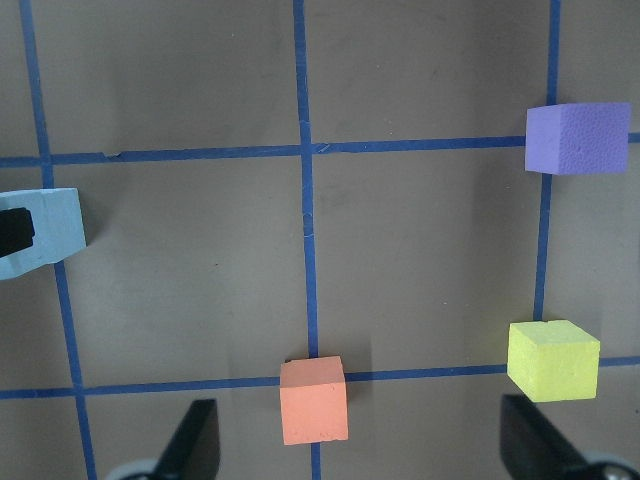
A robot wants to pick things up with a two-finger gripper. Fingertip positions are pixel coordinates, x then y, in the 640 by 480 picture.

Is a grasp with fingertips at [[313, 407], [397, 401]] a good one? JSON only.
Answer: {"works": false, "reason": "finger_hits_object"}

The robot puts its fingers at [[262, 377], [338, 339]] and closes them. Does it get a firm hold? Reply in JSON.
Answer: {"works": false, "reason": "slips"}

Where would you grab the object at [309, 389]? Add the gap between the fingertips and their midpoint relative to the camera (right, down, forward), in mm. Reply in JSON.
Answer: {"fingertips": [[272, 400], [354, 394]], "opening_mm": 82, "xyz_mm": [-9, 156, 463]}

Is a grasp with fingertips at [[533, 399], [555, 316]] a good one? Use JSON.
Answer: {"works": true}

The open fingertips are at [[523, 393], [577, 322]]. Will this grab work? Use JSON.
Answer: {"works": true}

